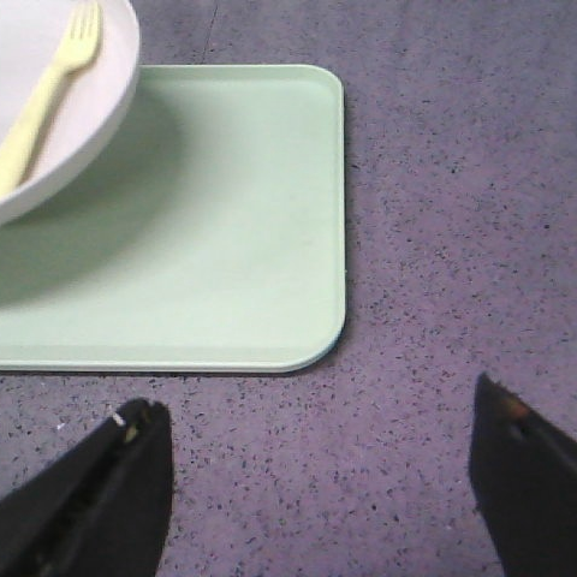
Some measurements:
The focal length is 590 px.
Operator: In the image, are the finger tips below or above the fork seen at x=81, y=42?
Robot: below
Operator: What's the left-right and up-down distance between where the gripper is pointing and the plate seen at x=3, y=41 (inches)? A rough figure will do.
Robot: left by 8 inches, up by 3 inches
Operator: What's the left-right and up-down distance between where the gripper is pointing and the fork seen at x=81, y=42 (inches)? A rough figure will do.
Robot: left by 6 inches, up by 3 inches
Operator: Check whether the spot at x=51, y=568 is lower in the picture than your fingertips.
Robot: yes
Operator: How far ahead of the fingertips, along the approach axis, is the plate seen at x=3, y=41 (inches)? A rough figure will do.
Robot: ~13 inches
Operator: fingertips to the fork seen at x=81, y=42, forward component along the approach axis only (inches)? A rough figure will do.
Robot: ~12 inches
